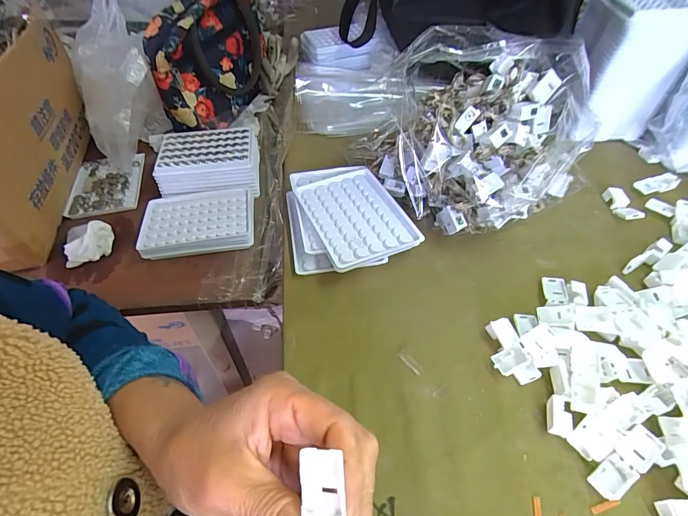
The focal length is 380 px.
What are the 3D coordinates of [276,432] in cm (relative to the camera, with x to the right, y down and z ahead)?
(-3.4, 8.8, 19.0)

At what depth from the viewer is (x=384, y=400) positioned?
0.970 feet

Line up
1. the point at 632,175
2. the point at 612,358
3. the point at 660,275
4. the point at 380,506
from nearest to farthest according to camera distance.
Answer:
the point at 380,506 → the point at 612,358 → the point at 660,275 → the point at 632,175

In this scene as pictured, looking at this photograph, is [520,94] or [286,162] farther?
[286,162]

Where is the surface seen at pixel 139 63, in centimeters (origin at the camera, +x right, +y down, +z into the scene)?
(-26.2, -24.8, 48.3)

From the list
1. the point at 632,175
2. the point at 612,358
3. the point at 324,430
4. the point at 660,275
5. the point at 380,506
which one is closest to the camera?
the point at 324,430

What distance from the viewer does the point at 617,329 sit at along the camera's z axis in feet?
1.038

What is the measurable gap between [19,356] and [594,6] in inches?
26.21

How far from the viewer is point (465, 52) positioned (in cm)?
41.4

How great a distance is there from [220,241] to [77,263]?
0.168 m

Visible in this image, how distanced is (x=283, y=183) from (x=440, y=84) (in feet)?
0.765

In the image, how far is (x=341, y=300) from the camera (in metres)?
0.356

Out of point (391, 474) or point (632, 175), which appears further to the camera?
point (632, 175)

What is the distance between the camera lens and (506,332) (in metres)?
0.317

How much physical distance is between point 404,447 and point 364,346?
0.084m

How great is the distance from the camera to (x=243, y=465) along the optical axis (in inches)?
7.05

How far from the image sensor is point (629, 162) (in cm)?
50.9

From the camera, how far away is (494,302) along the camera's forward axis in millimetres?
355

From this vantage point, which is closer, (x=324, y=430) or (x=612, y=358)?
(x=324, y=430)

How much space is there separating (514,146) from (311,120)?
0.298 m

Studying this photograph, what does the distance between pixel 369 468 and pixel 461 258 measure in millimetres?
258

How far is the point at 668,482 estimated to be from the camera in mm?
261

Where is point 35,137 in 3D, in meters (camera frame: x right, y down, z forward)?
(-0.374, -0.146, 0.456)
